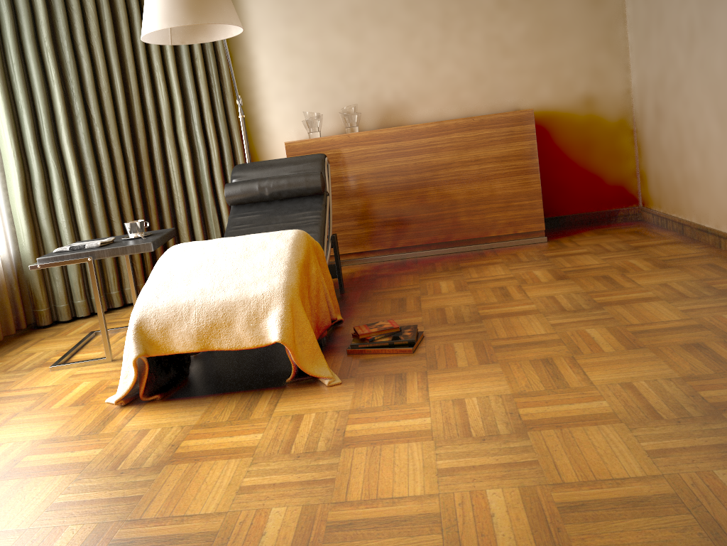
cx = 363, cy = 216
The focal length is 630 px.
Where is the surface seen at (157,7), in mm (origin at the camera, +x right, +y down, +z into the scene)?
(-860, -873, 2623)

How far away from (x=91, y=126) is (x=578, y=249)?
310cm

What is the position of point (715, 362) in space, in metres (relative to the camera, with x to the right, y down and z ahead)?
(1.13, 0.47, 2.01)

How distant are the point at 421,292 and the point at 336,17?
2.25 meters

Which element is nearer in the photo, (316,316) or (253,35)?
(316,316)

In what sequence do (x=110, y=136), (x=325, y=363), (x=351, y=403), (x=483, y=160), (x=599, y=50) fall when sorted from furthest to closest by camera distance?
1. (x=599, y=50)
2. (x=483, y=160)
3. (x=110, y=136)
4. (x=325, y=363)
5. (x=351, y=403)

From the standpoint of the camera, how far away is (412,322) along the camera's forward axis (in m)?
2.87

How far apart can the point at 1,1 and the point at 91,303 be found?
5.94 feet

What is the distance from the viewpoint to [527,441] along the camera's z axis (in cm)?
169

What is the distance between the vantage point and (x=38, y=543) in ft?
4.98

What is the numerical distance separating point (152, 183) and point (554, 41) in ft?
9.70

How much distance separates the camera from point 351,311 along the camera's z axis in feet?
10.5

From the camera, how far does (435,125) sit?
4.17 m

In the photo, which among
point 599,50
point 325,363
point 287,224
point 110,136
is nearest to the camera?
point 325,363

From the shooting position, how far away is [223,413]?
7.01 ft

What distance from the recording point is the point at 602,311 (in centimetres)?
266

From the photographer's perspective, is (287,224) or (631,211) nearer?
(287,224)

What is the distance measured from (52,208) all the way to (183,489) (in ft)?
8.55

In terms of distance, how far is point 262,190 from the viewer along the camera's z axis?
3.53m

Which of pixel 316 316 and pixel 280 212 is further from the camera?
pixel 280 212

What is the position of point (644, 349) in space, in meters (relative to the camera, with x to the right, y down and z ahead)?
(0.99, 0.47, 2.20)

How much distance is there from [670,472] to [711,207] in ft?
8.14

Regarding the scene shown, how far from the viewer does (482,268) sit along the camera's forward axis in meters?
3.73
